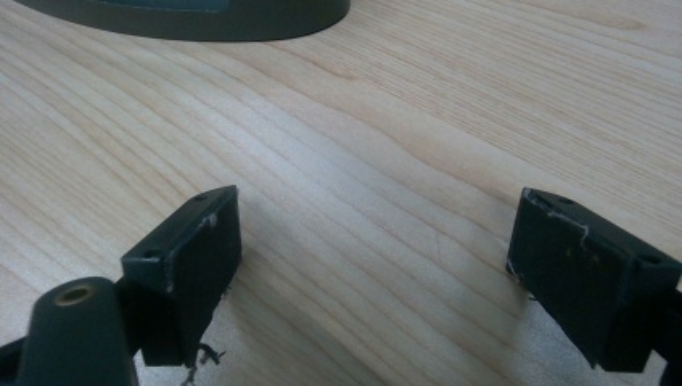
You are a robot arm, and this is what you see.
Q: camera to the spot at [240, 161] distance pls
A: about 11.8 centimetres
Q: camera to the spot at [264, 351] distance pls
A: about 9.1 centimetres
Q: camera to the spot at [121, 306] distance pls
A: about 6.1 centimetres
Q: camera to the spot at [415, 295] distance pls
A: about 9.8 centimetres
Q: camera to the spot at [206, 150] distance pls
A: about 12.0 centimetres
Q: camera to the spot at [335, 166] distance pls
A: about 11.7 centimetres
